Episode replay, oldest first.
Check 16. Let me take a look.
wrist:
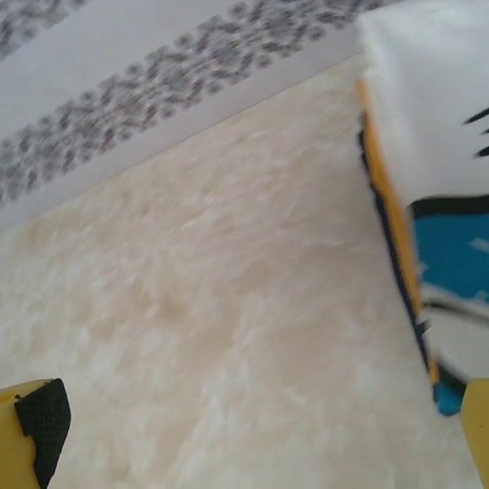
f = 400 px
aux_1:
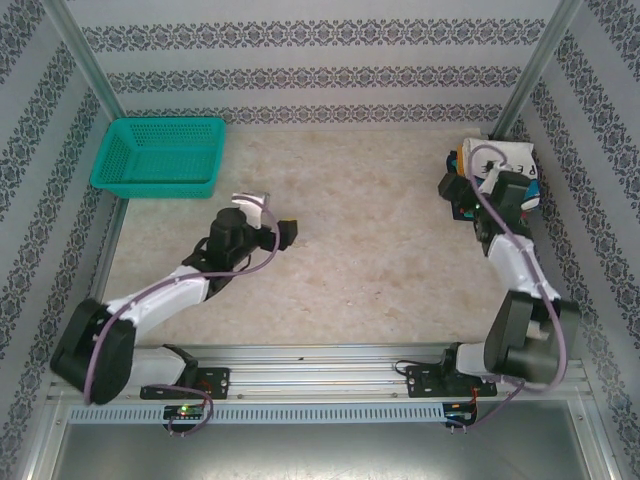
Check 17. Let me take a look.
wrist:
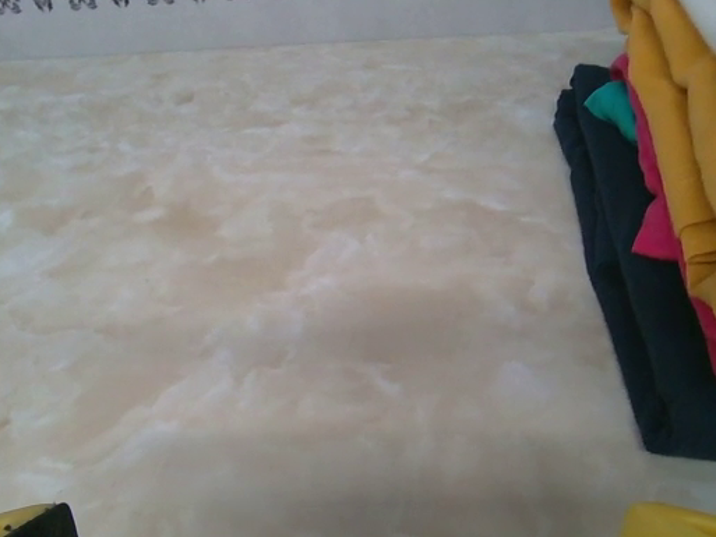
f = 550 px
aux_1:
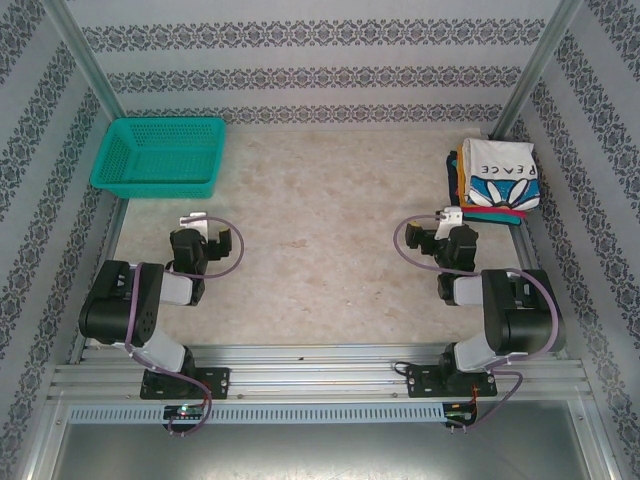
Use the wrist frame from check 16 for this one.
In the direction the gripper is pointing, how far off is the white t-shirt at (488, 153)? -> Approximately 9.5 cm
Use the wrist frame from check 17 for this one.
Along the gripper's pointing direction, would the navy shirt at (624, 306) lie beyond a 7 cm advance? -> Yes
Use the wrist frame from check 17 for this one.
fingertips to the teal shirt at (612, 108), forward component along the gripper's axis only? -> Approximately 21.8 cm
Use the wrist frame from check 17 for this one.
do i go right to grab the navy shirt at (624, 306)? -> Yes
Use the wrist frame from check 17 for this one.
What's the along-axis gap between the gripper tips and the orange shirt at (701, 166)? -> Approximately 9.6 cm
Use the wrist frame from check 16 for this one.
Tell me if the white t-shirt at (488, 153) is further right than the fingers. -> Yes
